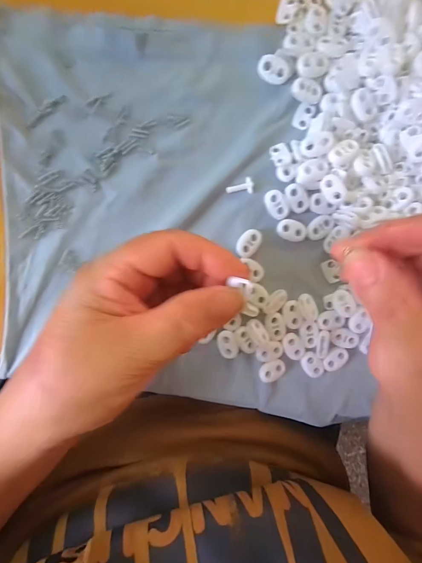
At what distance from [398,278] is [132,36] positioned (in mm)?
221

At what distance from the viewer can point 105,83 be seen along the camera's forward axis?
201 millimetres

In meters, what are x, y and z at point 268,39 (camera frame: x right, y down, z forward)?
(0.041, -0.171, 0.208)

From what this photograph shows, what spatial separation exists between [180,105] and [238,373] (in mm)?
202

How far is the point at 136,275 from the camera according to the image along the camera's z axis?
0.132m

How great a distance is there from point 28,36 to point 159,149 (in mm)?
108

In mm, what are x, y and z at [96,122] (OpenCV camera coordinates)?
(-79, -109, 201)

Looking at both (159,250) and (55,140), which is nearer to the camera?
(159,250)

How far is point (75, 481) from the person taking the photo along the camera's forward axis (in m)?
0.223

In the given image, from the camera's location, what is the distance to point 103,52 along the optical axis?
19.8cm

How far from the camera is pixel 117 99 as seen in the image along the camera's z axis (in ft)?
0.663

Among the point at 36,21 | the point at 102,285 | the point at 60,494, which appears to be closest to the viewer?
the point at 102,285

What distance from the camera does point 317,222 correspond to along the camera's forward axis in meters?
0.220

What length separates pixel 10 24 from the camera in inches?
7.45

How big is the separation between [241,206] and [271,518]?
0.200 meters

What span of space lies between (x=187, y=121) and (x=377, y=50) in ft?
0.446

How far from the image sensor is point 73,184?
0.204m

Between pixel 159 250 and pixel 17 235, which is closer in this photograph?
pixel 159 250

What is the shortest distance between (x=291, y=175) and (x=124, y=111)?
0.415ft

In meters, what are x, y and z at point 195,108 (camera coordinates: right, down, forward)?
(-0.011, -0.122, 0.207)

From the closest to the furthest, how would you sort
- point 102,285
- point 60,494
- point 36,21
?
point 102,285, point 36,21, point 60,494

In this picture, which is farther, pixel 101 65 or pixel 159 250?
pixel 101 65

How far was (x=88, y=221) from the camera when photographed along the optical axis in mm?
208
